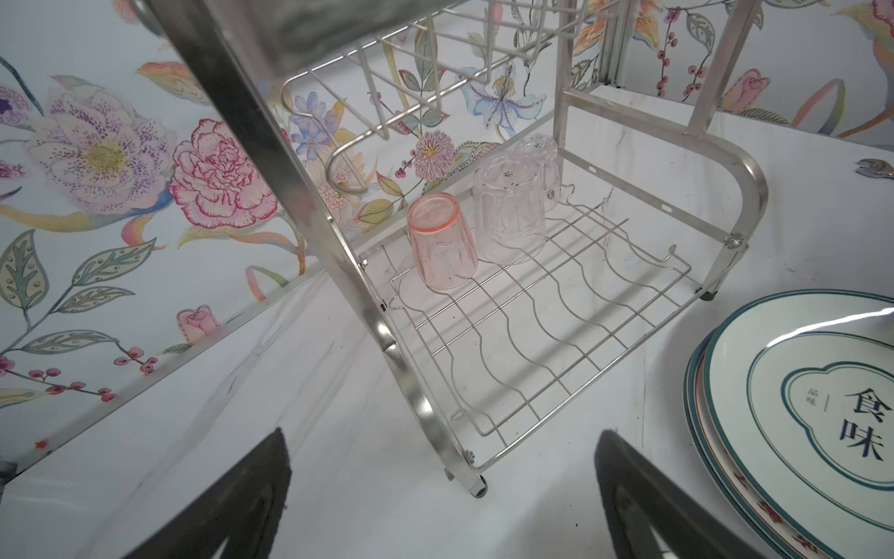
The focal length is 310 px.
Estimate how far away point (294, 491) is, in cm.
30.8
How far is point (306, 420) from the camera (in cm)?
35.0
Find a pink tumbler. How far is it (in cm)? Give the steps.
Pixel: (440, 242)
Edges: (413, 253), (470, 231)
Size in the image = sqrt((470 - 413)^2 + (253 - 231)^2) = 61 px
Real size: about 6.2 cm
Depth = focal length * real size / size in the image = 310 * 6.2 / 61 = 31.5 cm
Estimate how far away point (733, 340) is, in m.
0.290
